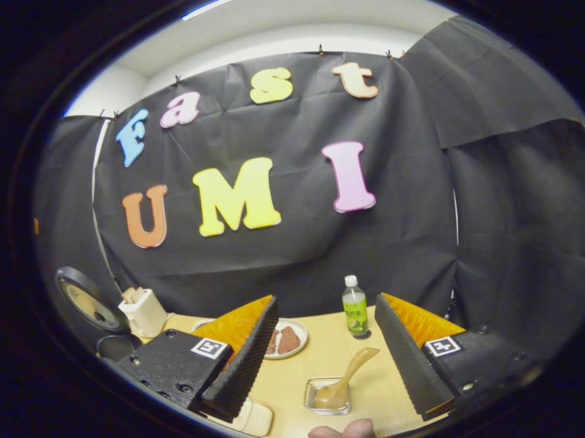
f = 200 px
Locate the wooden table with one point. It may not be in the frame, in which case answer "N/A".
column 322, row 365
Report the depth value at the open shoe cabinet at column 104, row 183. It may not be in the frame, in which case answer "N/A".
N/A
